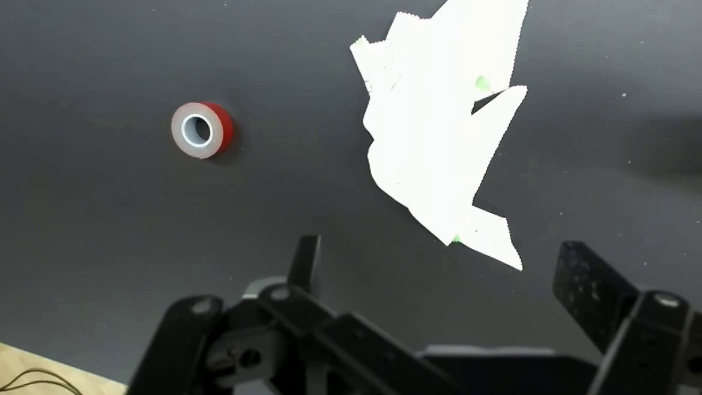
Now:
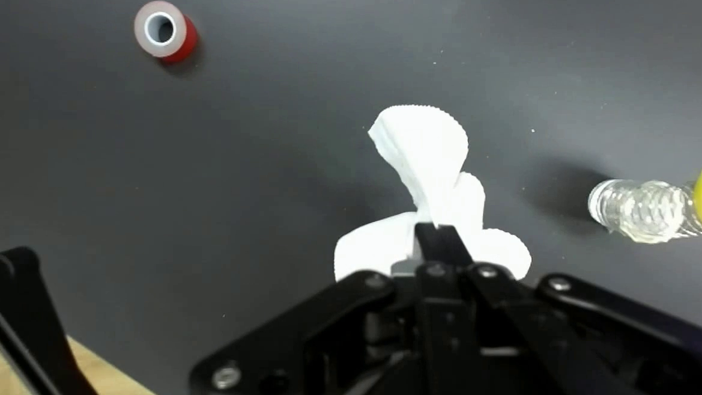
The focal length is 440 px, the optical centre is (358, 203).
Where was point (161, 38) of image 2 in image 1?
[201, 136]
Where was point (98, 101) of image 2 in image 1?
[169, 212]
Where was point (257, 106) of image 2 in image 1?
[313, 168]
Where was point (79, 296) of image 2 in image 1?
hidden
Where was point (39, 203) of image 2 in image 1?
[155, 314]
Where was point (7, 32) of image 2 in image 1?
[69, 176]
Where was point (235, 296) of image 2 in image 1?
hidden
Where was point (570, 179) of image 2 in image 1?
[685, 134]
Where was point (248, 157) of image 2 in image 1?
[322, 220]
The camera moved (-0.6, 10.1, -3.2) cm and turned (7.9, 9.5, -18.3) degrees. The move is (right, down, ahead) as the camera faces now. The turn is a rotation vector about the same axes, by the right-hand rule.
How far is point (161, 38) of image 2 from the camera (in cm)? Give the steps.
Same point in image 1: (201, 136)
Lens distortion: small
Corrected for the turn = (201, 136) rotated by (-7.9, -9.5, 18.3) degrees = (140, 134)
Disparity in y = 134 - 38 = 96 px
Pixels from centre = 134 - 203 = -69 px
Depth = (focal length * move down - pixels from centre * move ahead) / disparity = (440 * 10.1 - (-69) * (-3.2)) / 96 = (4444 - 220.8) / 96 = 4223.2 / 96 = 44.0 cm
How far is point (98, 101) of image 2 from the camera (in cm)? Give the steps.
Same point in image 1: (169, 212)
Lens distortion: small
Corrected for the turn = (169, 212) rotated by (-7.9, -9.5, 18.3) degrees = (73, 198)
Disparity in y = 198 - 101 = 97 px
Pixels from centre = 198 - 203 = -5 px
Depth = (focal length * move down - pixels from centre * move ahead) / disparity = (440 * 10.1 - (-5) * (-3.2)) / 97 = (4444 - 16) / 97 = 4428 / 97 = 45.6 cm
